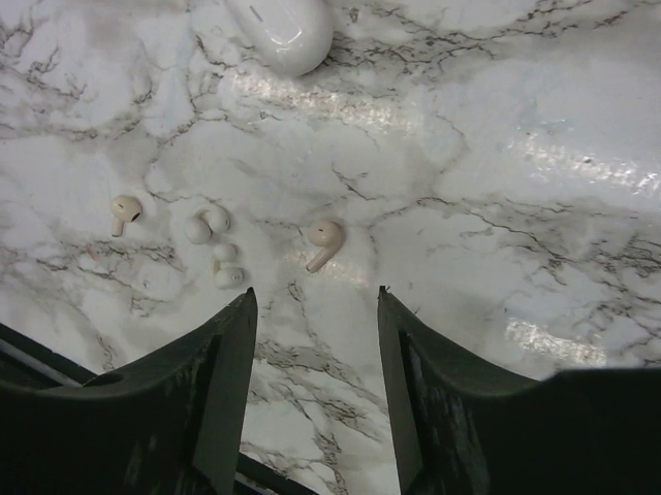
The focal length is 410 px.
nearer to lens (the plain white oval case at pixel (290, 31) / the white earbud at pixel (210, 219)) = The plain white oval case
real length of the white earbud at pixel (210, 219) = 2.7 cm
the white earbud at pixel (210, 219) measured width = 1.7 cm
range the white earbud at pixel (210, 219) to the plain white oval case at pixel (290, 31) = 11.1 cm
